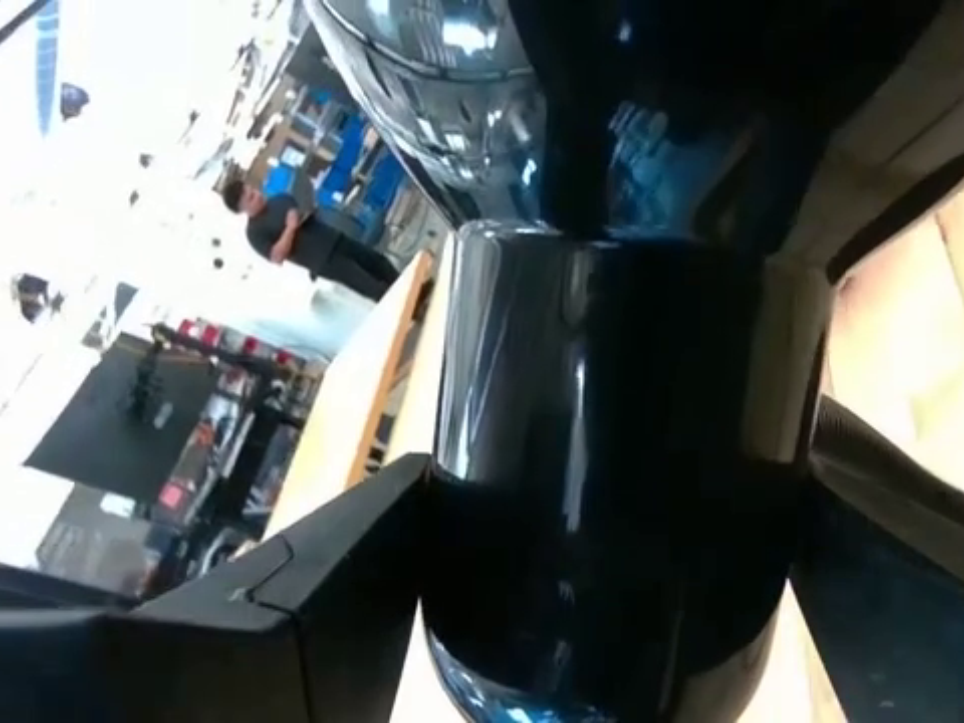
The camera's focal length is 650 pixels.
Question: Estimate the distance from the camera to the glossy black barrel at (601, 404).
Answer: Roughly 76 mm

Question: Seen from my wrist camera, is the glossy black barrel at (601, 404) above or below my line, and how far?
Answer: Up 25 mm

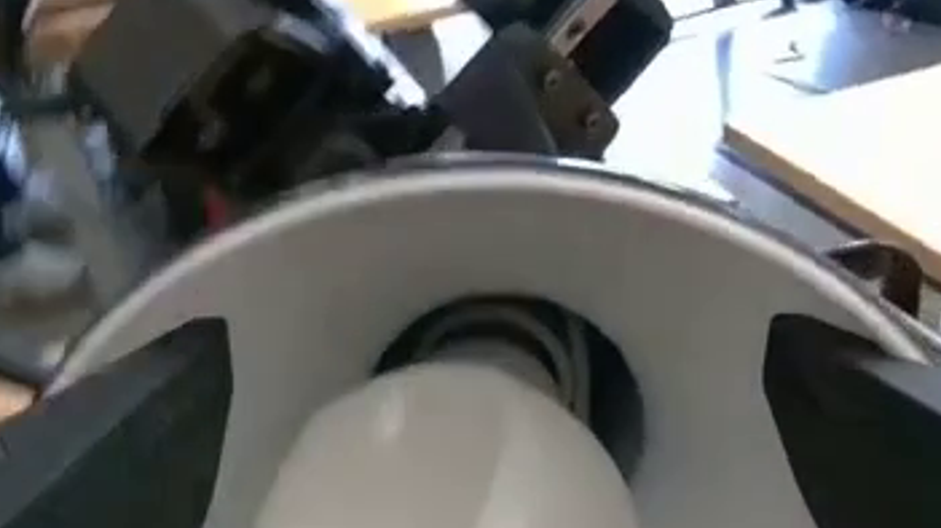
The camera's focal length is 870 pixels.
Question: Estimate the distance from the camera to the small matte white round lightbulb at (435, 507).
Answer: Roughly 115 mm

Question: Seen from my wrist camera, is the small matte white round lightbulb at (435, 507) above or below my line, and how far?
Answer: Down 21 mm

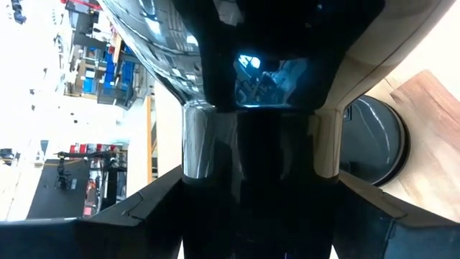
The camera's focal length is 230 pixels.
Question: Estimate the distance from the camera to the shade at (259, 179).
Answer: Roughly 72 mm

